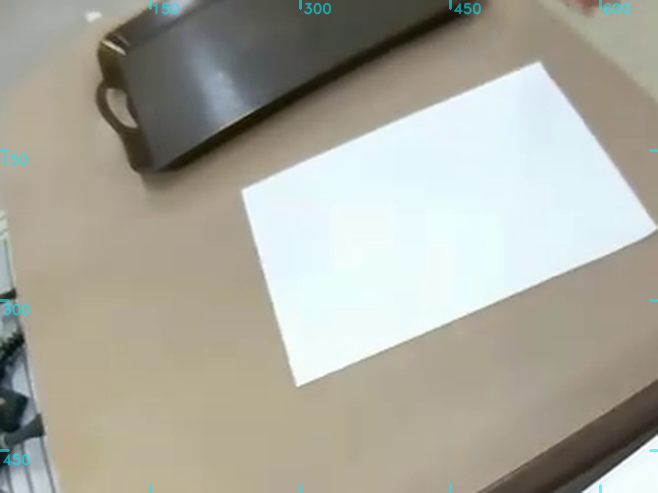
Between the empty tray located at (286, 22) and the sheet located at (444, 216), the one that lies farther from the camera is the empty tray.
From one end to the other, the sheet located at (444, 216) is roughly 29.6 cm.
